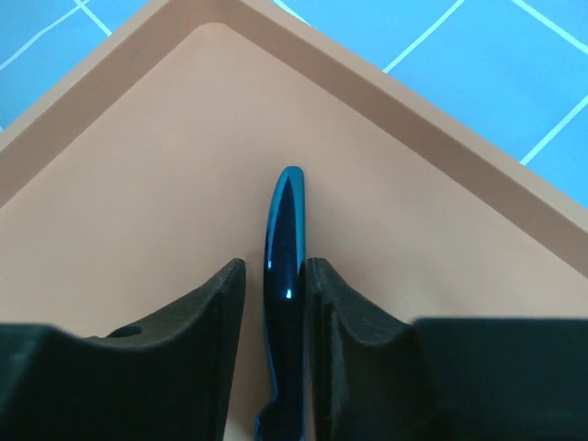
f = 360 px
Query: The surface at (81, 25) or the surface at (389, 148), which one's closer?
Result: The surface at (389, 148).
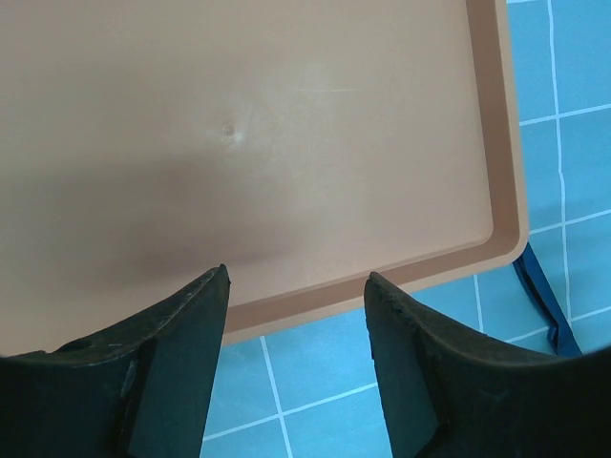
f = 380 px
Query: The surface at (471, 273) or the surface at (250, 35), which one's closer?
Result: The surface at (250, 35).
